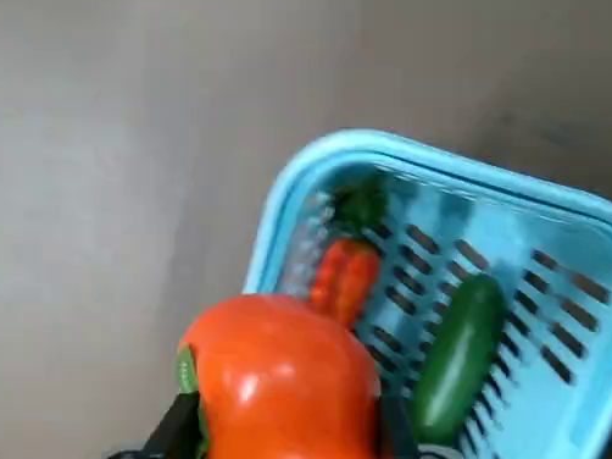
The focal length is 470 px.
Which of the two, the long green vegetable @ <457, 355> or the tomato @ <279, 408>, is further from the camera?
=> the long green vegetable
